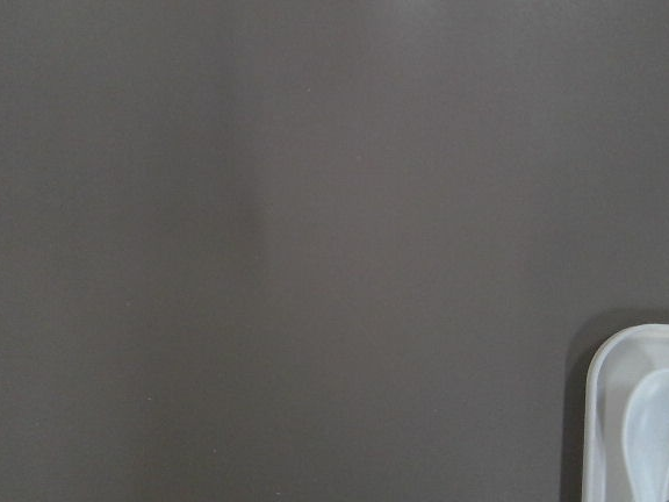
distance from camera to the point at (534,58): 307 millimetres
the point at (13,456) distance to camera: 282 millimetres
distance camera to the point at (531,278): 299 millimetres
